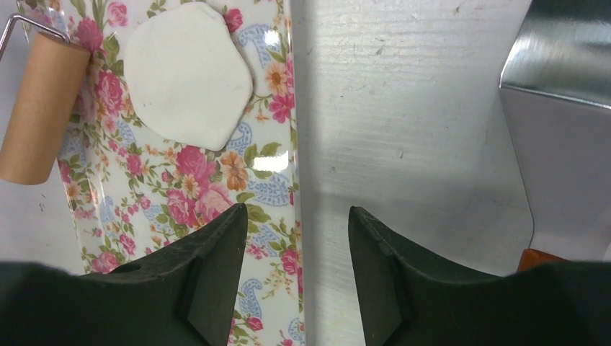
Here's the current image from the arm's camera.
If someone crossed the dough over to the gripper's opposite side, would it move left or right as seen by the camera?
right
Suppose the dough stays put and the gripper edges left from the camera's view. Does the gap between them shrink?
yes
